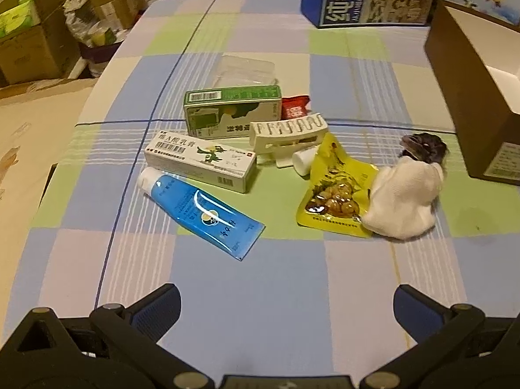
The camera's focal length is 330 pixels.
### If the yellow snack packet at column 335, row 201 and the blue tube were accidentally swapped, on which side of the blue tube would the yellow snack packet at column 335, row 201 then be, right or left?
left

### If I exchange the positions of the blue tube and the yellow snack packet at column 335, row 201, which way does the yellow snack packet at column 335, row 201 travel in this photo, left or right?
left

